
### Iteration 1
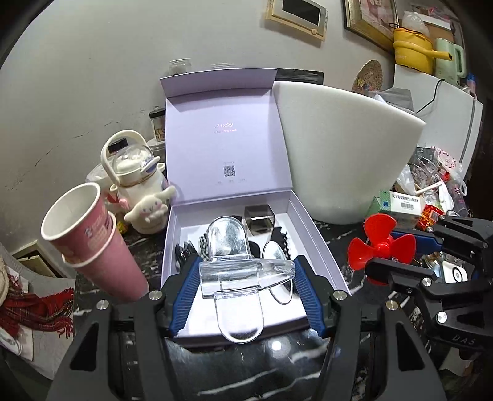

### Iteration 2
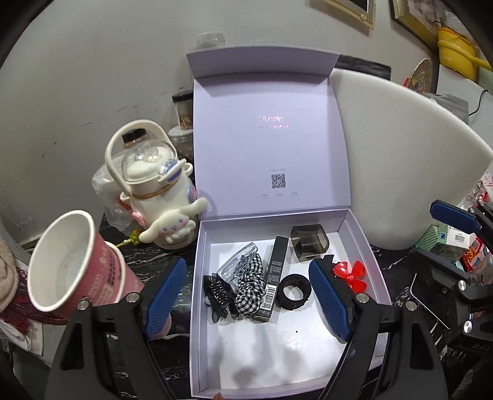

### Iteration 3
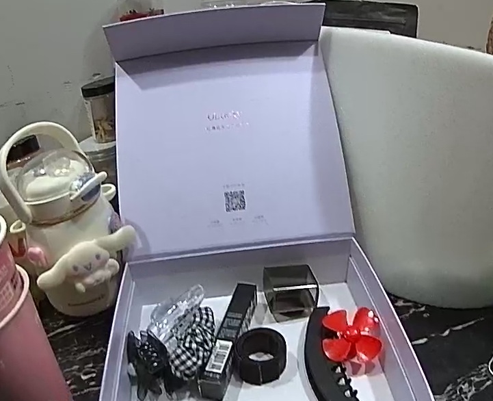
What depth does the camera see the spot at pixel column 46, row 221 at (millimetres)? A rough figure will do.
It's 343 mm away.
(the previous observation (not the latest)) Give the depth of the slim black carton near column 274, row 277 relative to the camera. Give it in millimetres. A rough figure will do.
Roughly 221 mm.
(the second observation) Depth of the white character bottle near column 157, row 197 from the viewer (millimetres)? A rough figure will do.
The camera is 208 mm from the white character bottle near column 157, row 197.
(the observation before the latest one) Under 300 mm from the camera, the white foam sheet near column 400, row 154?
Yes
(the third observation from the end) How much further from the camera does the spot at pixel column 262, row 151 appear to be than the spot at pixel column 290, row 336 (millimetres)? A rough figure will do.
Something like 134 mm.
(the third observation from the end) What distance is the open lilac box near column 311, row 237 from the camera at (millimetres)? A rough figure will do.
Maybe 282 mm.
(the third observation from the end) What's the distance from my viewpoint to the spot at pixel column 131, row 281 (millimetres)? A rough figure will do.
The depth is 201 mm.
